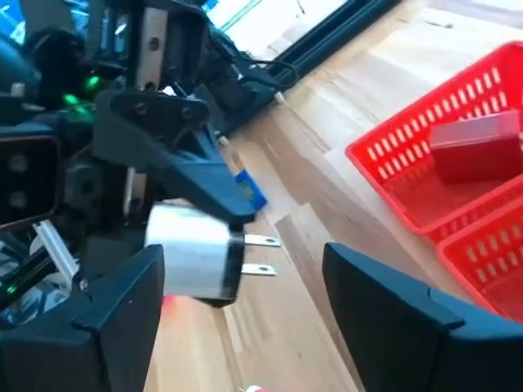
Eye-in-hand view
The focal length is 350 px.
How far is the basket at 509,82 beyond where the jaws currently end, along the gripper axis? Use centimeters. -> 21.0 centimeters.
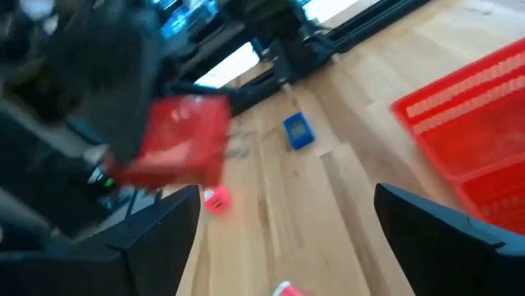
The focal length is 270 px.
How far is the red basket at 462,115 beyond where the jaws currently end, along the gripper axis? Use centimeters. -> 18.4 centimeters.
